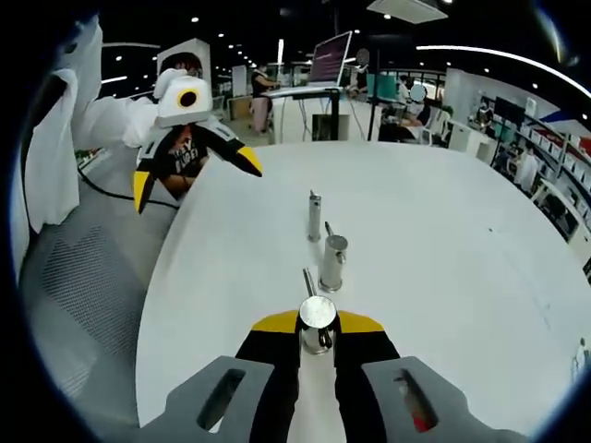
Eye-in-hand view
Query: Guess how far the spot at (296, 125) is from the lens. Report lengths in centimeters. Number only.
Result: 166.1
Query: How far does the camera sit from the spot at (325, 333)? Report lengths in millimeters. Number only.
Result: 105
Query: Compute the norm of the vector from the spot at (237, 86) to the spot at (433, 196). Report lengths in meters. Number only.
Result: 5.754
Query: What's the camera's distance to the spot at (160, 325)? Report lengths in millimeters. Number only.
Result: 150
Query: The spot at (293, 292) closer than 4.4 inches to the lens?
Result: No.
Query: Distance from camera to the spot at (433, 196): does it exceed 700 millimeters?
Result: No.
